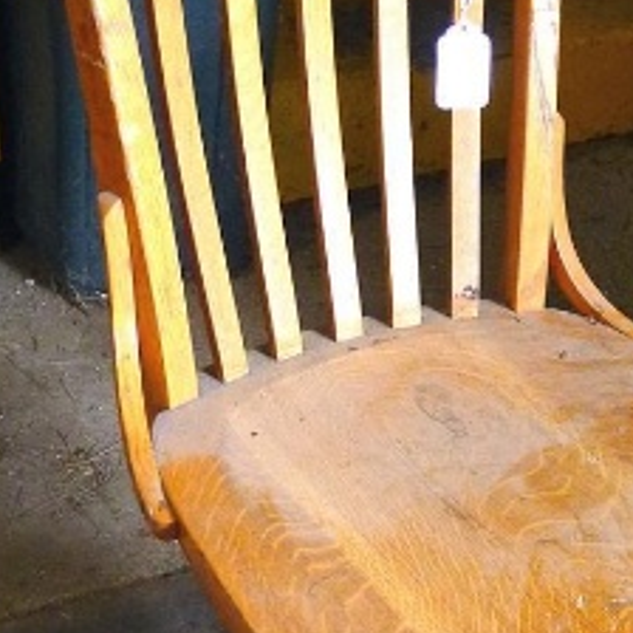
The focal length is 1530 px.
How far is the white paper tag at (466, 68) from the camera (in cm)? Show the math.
Endpoints: (464, 24), (460, 112)
Actual span ≈ 8.2 cm
Apparent span = sqrt((464 - 460)^2 + (112 - 24)^2) = 88 px
Distance from the camera = focal length * actual span / apparent span = 1530 * 8.2 / 88 = 142.6 cm
